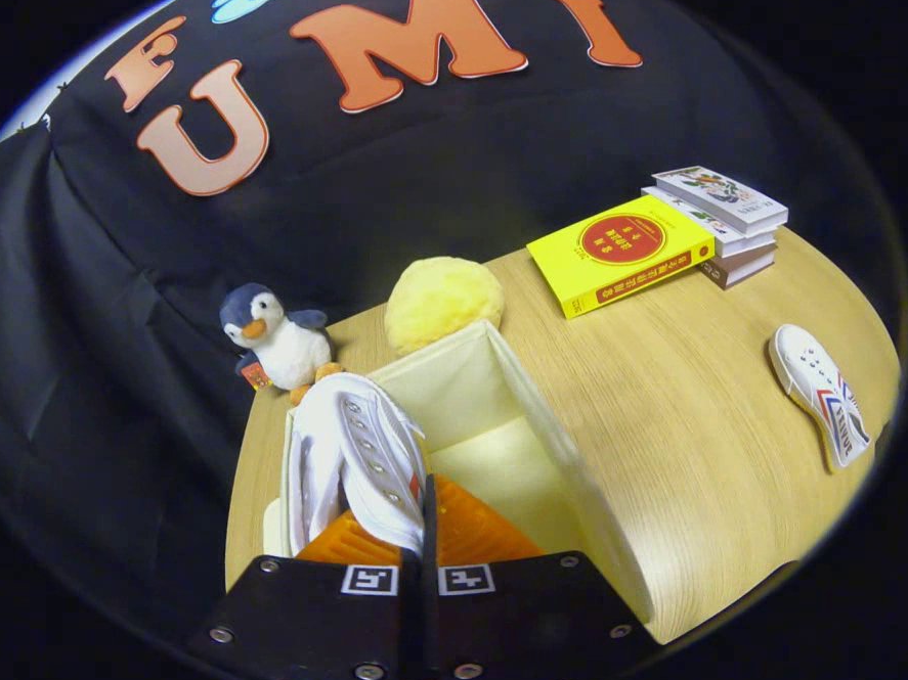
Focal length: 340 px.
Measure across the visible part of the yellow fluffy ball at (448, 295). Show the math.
True size ≈ 15.8 cm
Opposite edges: (384, 315), (498, 281)
Size in the image = sqrt((498 - 384)^2 + (315 - 281)^2) = 119 px
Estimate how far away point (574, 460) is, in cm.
16.1
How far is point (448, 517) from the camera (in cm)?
10.5
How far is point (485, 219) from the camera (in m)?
0.625
